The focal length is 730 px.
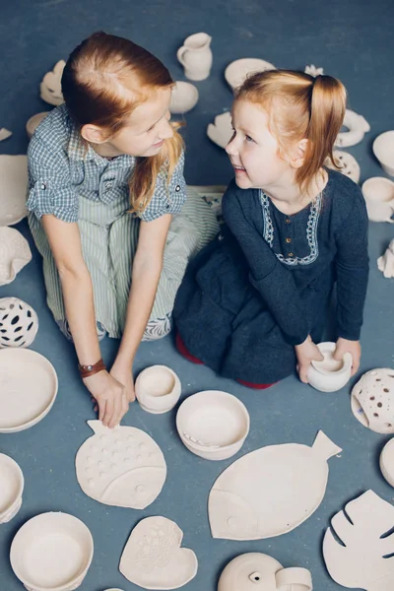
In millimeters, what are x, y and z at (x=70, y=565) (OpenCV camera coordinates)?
(-241, 515, 1388)

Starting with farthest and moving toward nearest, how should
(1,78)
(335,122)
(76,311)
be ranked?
(1,78)
(76,311)
(335,122)

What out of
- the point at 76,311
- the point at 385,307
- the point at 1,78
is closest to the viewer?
the point at 76,311

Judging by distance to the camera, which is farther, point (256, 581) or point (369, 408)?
point (369, 408)

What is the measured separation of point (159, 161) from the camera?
56.7 inches

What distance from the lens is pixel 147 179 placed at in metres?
1.47

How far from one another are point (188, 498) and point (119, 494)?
142 millimetres

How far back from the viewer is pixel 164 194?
1.51 m

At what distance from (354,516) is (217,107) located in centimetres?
133

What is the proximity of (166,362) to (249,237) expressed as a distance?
400mm

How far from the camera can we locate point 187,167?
6.91ft

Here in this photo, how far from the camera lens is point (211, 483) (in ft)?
5.01

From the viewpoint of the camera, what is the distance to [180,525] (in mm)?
1468

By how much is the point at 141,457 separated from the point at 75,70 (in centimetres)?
79

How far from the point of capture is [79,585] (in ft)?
4.52

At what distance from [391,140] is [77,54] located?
1223 mm

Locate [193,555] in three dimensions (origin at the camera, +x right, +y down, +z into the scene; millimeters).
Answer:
(-7, 502, 1409)

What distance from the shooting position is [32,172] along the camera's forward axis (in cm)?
142

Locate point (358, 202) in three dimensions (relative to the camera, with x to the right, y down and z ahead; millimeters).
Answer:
(325, -188, 1470)

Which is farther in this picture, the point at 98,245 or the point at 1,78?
the point at 1,78

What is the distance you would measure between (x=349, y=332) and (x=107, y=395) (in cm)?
56

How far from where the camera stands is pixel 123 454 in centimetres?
155

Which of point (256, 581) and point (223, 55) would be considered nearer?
point (256, 581)
